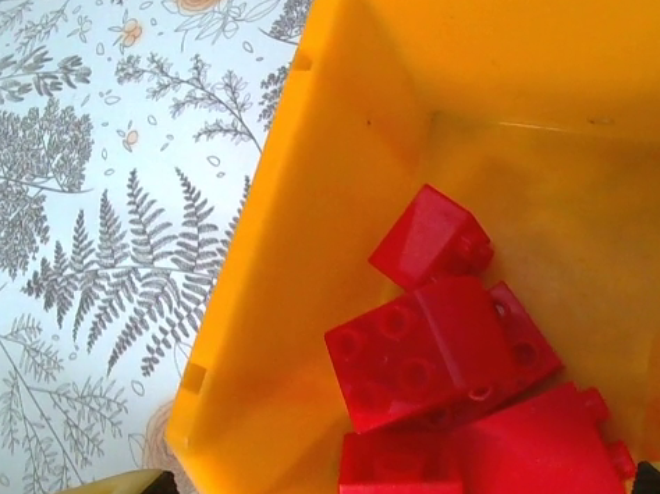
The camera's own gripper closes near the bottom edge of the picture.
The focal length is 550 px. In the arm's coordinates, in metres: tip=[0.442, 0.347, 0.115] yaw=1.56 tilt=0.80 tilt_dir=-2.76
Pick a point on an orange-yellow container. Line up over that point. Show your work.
Orange-yellow container: pixel (263, 251)
Spot straight below the gripper: (488, 472)
Gap right in the image: about -0.046 m
Gap up in the image: about 0.057 m
Image right, in the arm's axes = (cos(yaw), sin(yaw)) = (cos(1.56), sin(1.56)) = (0.011, 1.000)
Image up, in the arm's axes = (-sin(yaw), cos(yaw)) = (-1.000, 0.011)
Move = gap right * image right + gap up * image up = -0.046 * (0.011, 1.000) + 0.057 * (-1.000, 0.011) = (-0.058, -0.045) m
Goal = tip + move = (0.442, 0.347) + (-0.058, -0.045) = (0.384, 0.302) m
Distance to move = sqrt((-0.058)^2 + (-0.045)^2) = 0.073 m
Lined up already (within 0.02 m)? 0.073 >= 0.02, so no
